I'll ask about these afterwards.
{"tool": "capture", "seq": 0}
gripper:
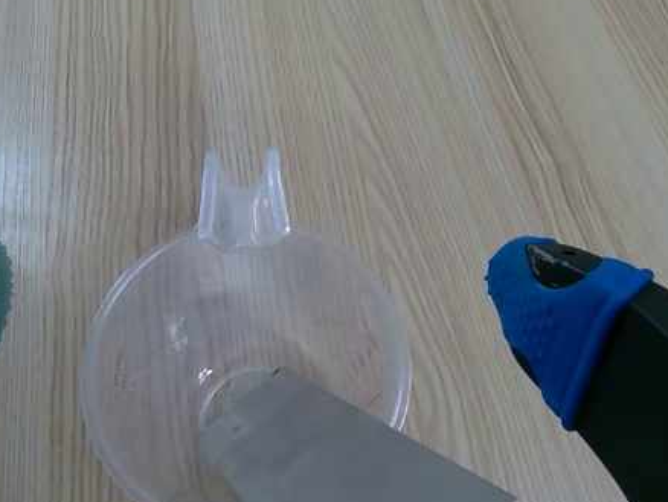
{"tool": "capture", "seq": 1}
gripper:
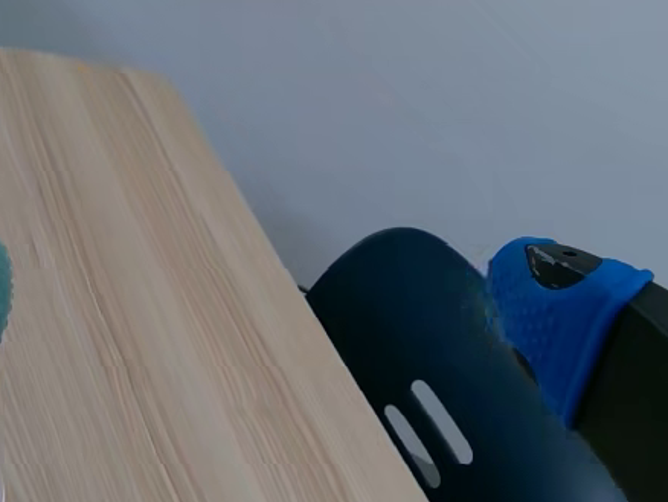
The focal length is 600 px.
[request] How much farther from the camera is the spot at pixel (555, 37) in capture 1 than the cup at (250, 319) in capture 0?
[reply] 0.558m
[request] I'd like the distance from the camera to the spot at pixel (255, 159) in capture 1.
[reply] 1.079m
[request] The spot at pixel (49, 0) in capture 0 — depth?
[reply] 0.350m
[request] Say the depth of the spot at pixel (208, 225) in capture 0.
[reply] 0.285m
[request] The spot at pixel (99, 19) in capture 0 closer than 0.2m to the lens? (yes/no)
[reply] no
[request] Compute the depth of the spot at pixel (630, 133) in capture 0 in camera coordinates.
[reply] 0.334m
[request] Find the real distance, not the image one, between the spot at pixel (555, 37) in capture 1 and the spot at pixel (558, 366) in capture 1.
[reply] 0.837m
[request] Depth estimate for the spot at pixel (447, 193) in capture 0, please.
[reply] 0.307m
